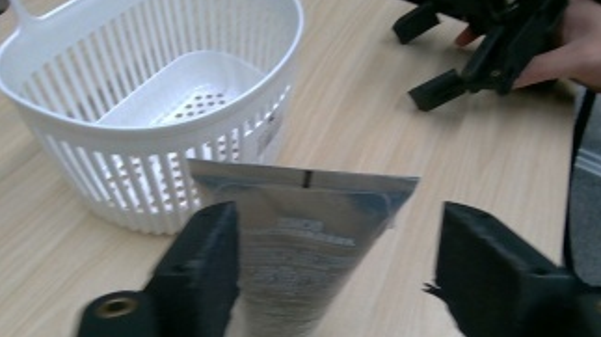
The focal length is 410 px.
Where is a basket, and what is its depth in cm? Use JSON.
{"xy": [142, 77], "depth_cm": 27.4}
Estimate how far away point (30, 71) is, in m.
0.20
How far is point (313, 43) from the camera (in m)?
0.38
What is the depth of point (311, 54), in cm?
36.7
